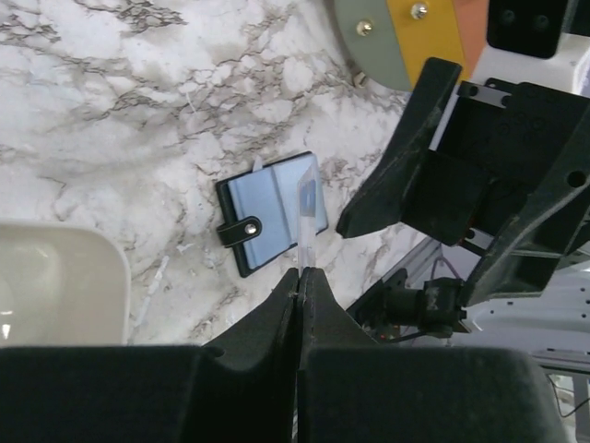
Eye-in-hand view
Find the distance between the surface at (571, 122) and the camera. The surface at (571, 122) sits 19.4 centimeters from the camera.
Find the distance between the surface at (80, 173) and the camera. The surface at (80, 173) sits 30.0 centimeters from the camera.
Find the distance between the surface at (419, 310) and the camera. The surface at (419, 310) sits 62.0 centimeters from the camera.
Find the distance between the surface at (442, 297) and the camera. The surface at (442, 297) sits 59.0 centimeters from the camera.
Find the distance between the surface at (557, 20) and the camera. The surface at (557, 20) sits 19.6 centimeters from the camera.
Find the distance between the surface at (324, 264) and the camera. The surface at (324, 264) sits 54.5 centimeters from the camera.
